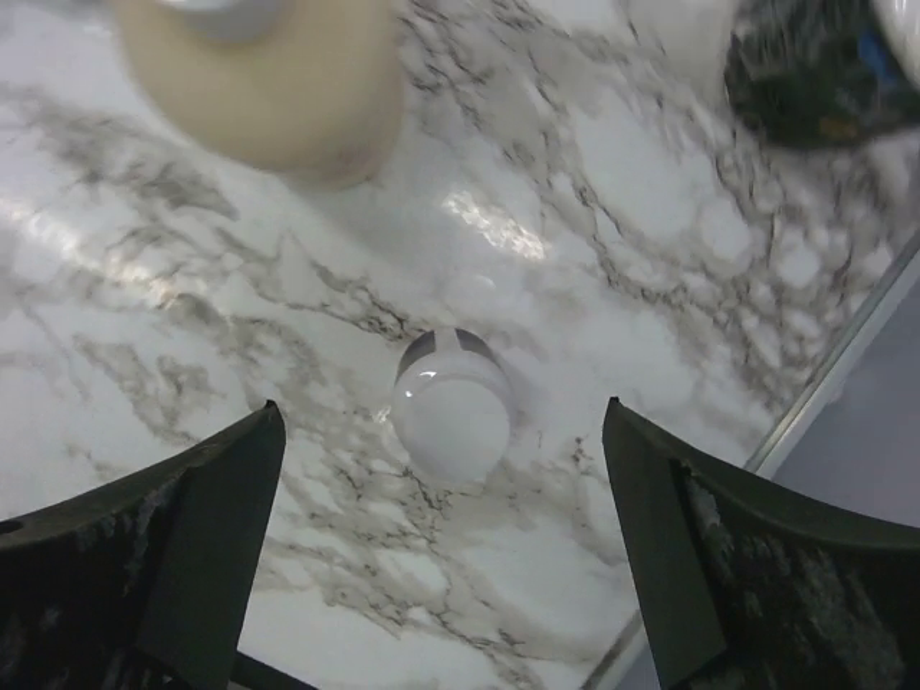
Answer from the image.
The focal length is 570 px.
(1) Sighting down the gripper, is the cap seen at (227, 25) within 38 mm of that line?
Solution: nope
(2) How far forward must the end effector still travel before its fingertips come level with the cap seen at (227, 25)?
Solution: 5.8 cm
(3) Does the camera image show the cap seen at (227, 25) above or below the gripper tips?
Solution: above
